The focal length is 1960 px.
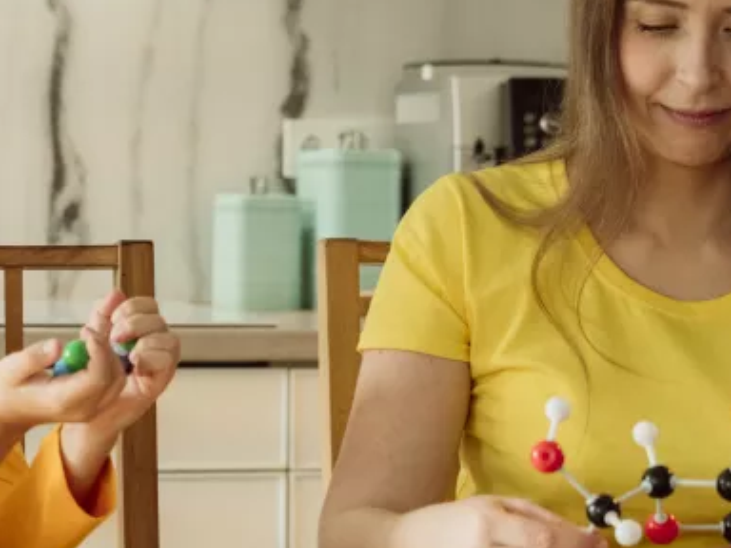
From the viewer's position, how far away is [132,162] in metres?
3.15

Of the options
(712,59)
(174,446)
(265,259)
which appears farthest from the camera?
(265,259)

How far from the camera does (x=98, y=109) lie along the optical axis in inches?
123

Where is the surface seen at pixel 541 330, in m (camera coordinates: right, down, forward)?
(0.14, 0.04, 1.53)

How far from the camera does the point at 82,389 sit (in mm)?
1201

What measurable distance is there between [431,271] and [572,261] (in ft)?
0.38

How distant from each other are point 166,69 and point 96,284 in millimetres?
367

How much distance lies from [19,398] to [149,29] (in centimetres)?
201

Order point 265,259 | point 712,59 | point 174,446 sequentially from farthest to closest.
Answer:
point 265,259
point 174,446
point 712,59

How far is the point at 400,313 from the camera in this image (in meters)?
1.53

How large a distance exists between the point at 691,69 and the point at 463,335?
0.88 feet

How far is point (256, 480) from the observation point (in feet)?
8.53

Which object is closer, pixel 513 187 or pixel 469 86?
pixel 513 187

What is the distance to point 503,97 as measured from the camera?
3.00 metres

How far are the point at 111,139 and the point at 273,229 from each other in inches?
12.5

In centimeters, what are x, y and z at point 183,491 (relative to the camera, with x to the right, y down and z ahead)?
(-24, 29, 257)

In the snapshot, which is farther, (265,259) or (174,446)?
(265,259)

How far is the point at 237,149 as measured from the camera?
3.20 m

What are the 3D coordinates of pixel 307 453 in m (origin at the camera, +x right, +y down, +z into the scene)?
(-0.08, 0.24, 2.61)

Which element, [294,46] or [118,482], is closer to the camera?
[118,482]

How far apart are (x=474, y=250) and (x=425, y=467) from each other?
0.19 metres

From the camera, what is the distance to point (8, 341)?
1.75m

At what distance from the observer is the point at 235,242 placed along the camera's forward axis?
3040mm
